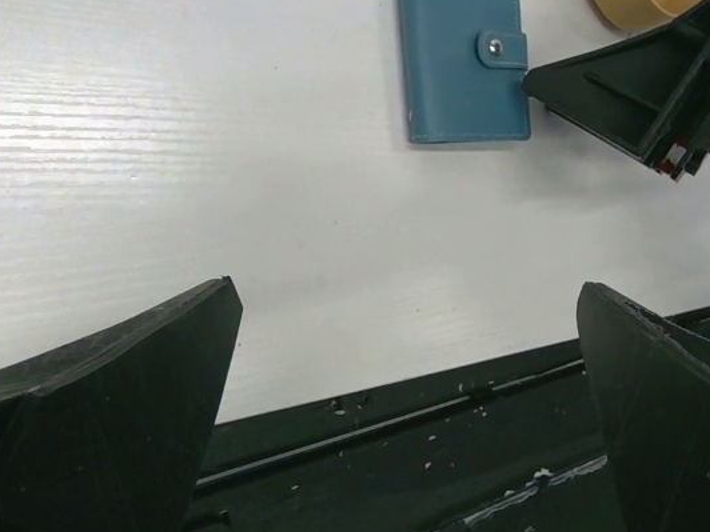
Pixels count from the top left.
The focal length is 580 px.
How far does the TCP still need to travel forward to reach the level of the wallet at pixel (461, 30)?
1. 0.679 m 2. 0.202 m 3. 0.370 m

2

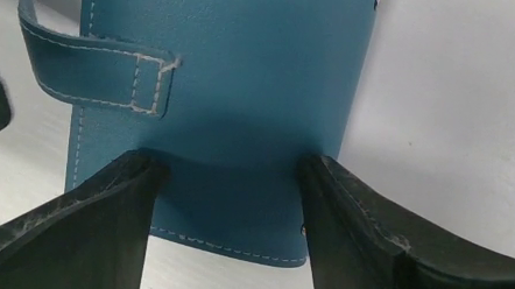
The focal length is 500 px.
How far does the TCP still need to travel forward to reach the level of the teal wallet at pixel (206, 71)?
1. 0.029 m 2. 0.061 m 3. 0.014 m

3

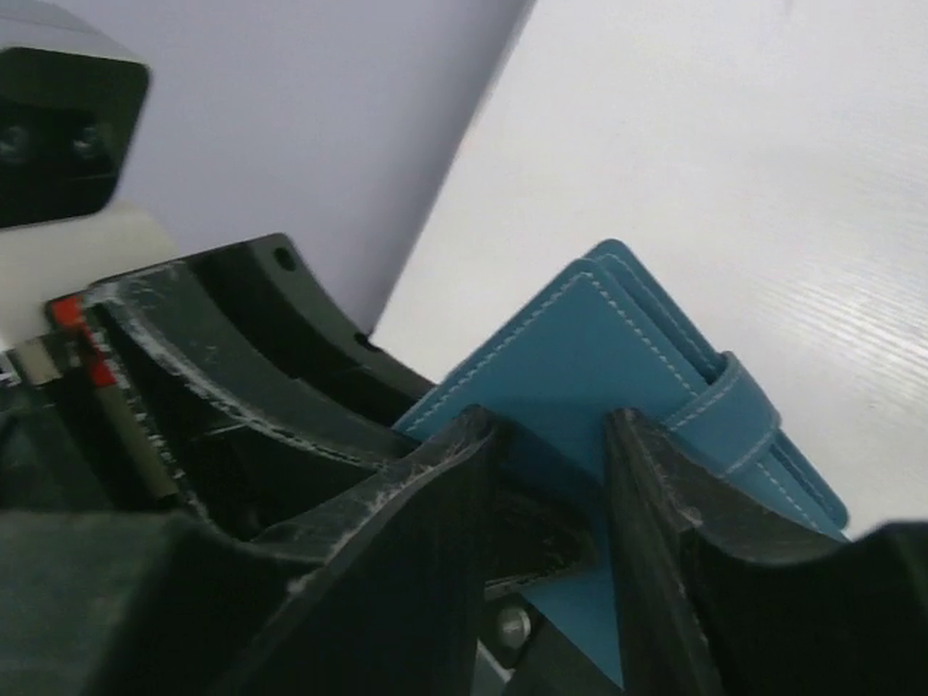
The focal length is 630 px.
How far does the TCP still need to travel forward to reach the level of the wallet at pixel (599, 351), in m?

0.007 m.

